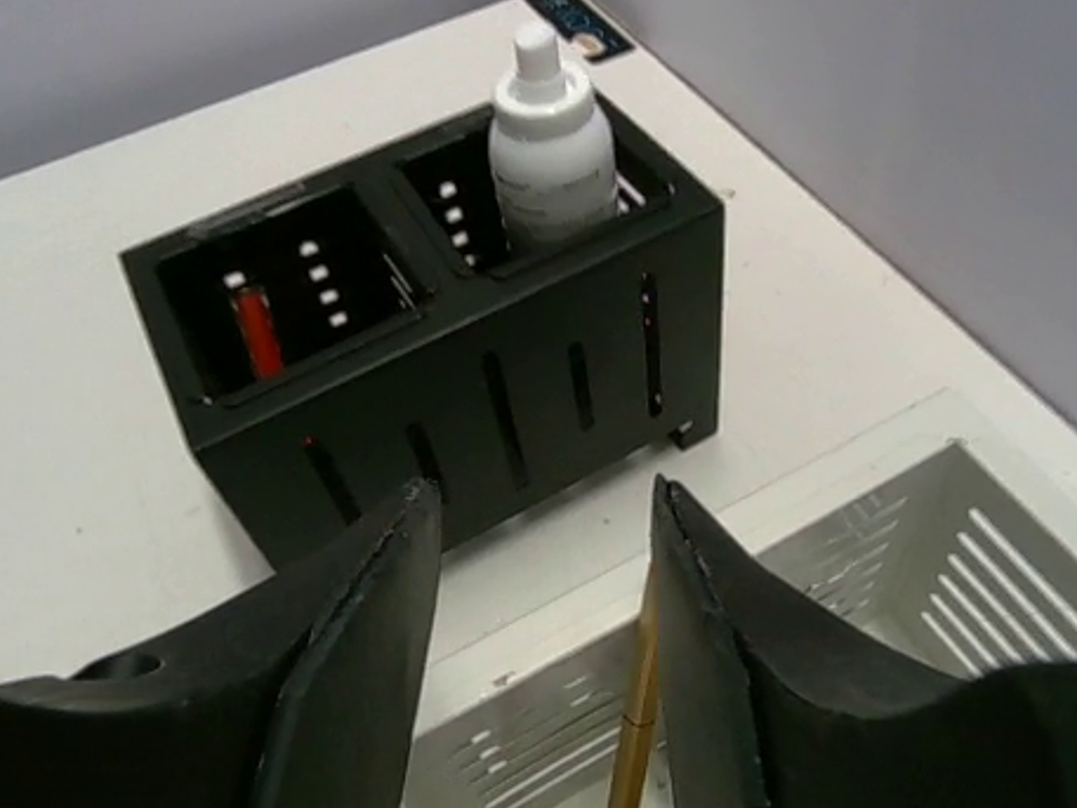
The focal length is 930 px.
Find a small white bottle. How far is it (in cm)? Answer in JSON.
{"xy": [547, 140], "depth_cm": 30.7}
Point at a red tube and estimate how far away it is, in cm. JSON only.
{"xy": [255, 328], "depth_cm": 33.9}
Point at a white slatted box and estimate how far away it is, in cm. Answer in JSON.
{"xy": [936, 575], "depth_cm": 28.3}
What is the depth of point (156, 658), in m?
0.078
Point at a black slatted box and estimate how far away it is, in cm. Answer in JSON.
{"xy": [441, 352], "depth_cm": 29.1}
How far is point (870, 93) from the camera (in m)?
0.432
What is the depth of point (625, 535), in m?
0.384
